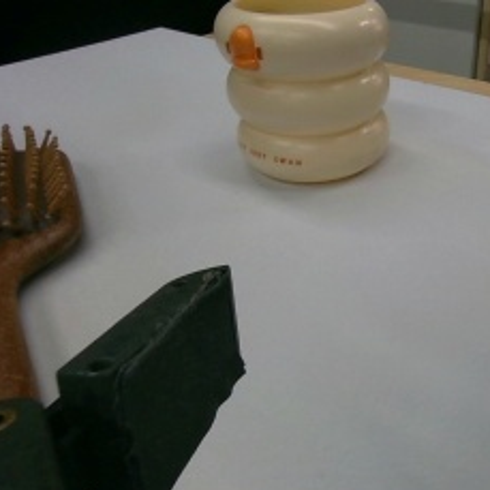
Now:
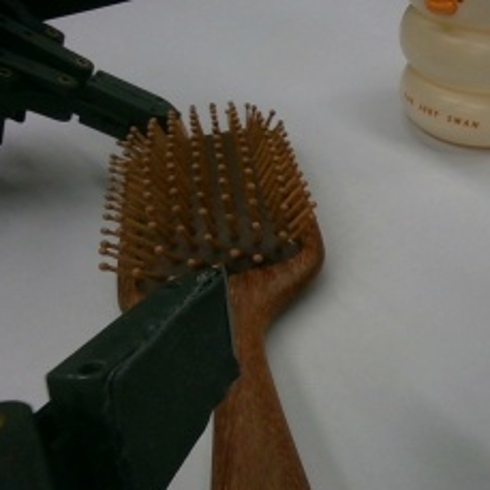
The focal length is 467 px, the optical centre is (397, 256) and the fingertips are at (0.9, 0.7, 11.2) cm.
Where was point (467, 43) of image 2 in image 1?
[284, 94]
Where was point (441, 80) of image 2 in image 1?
[266, 127]
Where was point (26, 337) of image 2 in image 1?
out of view
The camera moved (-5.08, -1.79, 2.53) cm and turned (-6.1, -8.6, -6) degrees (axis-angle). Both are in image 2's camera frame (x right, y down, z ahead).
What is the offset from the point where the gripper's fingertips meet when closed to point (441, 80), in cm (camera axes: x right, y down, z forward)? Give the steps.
Same point in image 1: (266, 127)
Lens distortion: small
With the camera's turn undone = (266, 127) rotated by (6.1, 8.6, 6) degrees = (352, 67)
Parallax in x = 352 - 441 = -89 px
Pixels from centre = 352 - 397 = -45 px
Depth = (focal length * move right - pixels from centre * move ahead) / parallax = (467 * (-5.08) - (-45) * 2.53) / (-89) = (-2372.36 - (-113.85)) / (-89) = -2258.51 / (-89) = 25.4 cm
Right of the camera = (x - centre x) * depth / focal length = (441 - 397) * 25.4 / 467 = 2.4 cm
Down from the camera = (y - centre y) * depth / focal length = (80 - 256) * 25.4 / 467 = -9.6 cm
Offset = (right, down, depth) - fingertips = (2.4, -9.6, 25.4) - (0.9, 0.7, 11.2) = (1.5, -10.3, 14.2) cm
Between the fingers? no
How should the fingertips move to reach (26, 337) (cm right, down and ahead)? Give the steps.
Same point in image 1: out of view, so can't triangulate
Depth by eye: about 18.0 cm
Right of the camera = (x - centre x) * depth / focal length = (26 - 397) * 18.0 / 467 = -14.3 cm
Down from the camera = (y - centre y) * depth / focal length = (337 - 256) * 18.0 / 467 = 3.1 cm
Offset = (right, down, depth) - fingertips = (-14.3, 3.1, 18.0) - (0.9, 0.7, 11.2) = (-15.2, 2.4, 6.8) cm
Between the fingers? no
